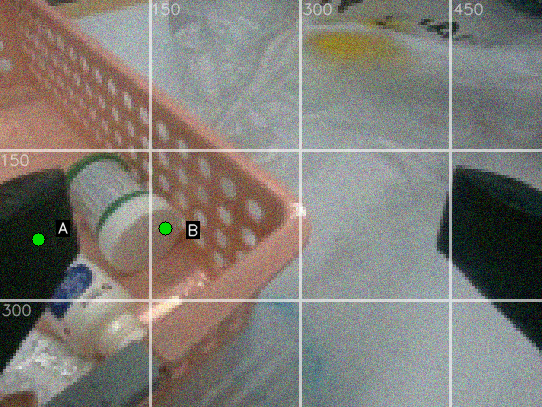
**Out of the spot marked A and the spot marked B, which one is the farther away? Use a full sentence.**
Looking at the spot marked A and the spot marked B, the one further back is the spot marked B.

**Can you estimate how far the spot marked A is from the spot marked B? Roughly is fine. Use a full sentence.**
The spot marked B and the spot marked A are 11 cm apart.

